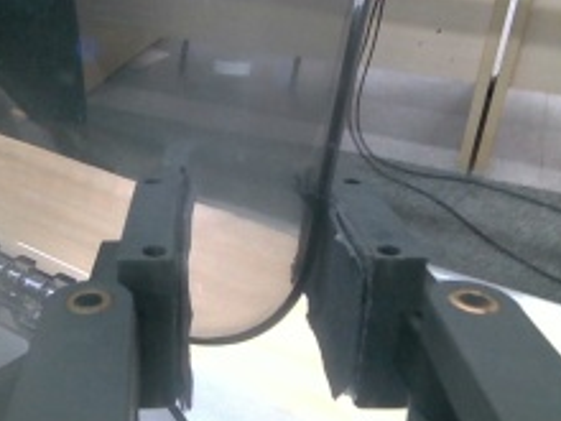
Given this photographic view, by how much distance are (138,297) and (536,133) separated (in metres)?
1.516

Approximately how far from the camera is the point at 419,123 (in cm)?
157.8

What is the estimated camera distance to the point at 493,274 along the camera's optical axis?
1189mm

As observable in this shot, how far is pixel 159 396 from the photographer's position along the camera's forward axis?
3.06 inches

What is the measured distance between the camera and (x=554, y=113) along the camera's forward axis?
1.414 meters

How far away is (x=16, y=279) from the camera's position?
10.7 cm

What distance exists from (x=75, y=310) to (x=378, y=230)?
0.042 metres

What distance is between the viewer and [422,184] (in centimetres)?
139.9

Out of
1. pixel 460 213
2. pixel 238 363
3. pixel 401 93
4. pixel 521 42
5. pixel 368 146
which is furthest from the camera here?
pixel 401 93

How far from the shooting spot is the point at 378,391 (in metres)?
0.081

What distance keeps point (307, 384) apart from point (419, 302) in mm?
150

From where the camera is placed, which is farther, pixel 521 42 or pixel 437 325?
pixel 521 42

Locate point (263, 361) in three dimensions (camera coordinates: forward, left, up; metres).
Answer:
(0.226, 0.007, -0.060)

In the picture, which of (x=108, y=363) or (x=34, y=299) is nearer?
(x=108, y=363)

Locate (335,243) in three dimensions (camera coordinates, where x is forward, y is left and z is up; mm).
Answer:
(82, -8, -5)

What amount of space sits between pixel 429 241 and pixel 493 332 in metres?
1.227

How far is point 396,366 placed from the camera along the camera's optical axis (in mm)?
80
